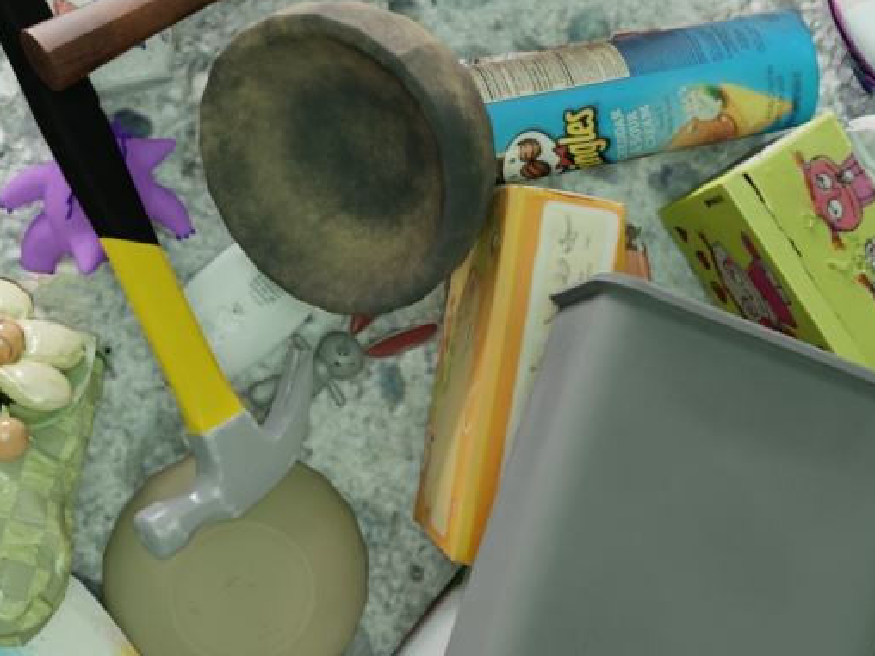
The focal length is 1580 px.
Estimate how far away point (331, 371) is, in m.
0.885
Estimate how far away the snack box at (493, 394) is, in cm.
86.7
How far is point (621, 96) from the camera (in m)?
0.861
